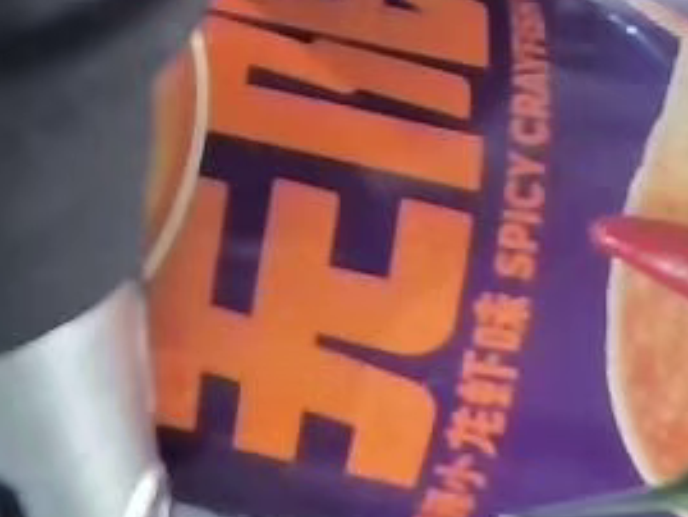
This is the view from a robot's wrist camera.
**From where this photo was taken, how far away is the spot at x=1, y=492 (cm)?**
It's 6.7 cm away.

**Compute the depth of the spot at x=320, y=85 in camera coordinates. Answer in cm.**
Estimated at 8.3 cm.

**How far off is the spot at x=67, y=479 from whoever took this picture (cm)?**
It's 6.9 cm away.

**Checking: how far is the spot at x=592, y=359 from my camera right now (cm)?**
Estimated at 8.6 cm.

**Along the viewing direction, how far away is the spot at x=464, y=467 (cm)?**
Approximately 8.7 cm.

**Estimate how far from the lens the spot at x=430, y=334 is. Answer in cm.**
Looks like 8.3 cm.

